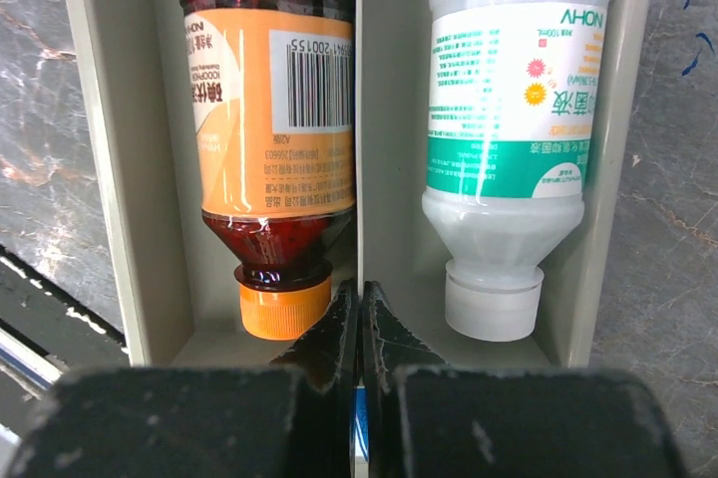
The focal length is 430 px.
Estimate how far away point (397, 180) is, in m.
0.153
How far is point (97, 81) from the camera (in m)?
0.114
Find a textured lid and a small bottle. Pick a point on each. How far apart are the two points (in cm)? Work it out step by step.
Textured lid: at (281, 314), depth ≈ 12.4 cm
Small bottle: at (269, 47), depth ≈ 10.1 cm
Gap across the image ≈ 6.7 cm
Depth gap = 12.4 − 10.1 = 2.3 cm
Straight-line distance = √(gap across the image² + depth gap²) = √(6.7² + 2.3²) = 7.1 cm
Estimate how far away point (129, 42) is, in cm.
12.4
